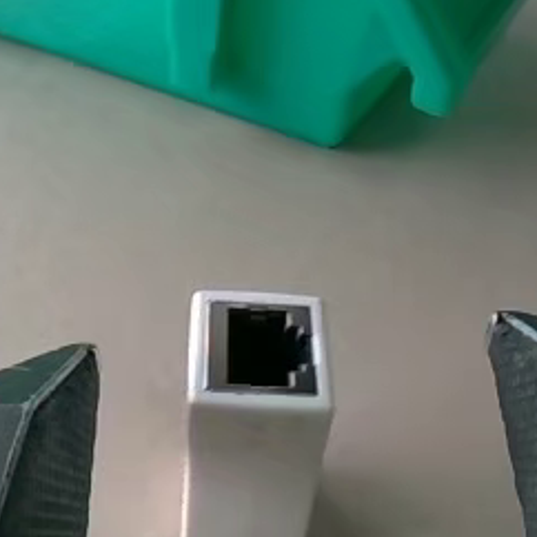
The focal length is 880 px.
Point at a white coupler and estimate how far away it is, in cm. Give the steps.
Position in the image: (258, 422)
Edge pixels: (187, 427), (329, 433)
Span in pixels = sqrt((329 - 187)^2 + (433 - 427)^2) = 142 px
Real span ≈ 1.7 cm
Depth = focal length * real span / span in pixels = 880 * 1.7 / 142 = 10.5 cm
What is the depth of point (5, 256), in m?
0.179
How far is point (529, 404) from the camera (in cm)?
9.6
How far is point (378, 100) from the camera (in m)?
0.226
